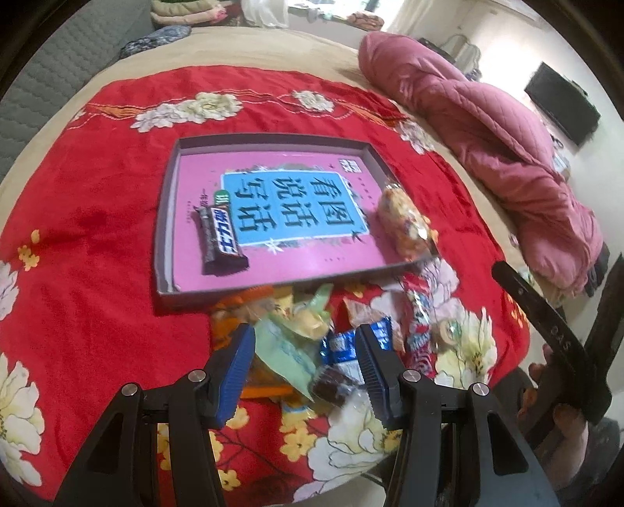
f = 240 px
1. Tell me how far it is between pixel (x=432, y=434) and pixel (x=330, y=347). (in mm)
~151 mm
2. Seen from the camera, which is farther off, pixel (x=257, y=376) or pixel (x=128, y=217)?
Pixel (x=128, y=217)
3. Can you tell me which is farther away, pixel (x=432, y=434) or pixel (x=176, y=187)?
Pixel (x=176, y=187)
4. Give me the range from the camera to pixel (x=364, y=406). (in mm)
~182 mm
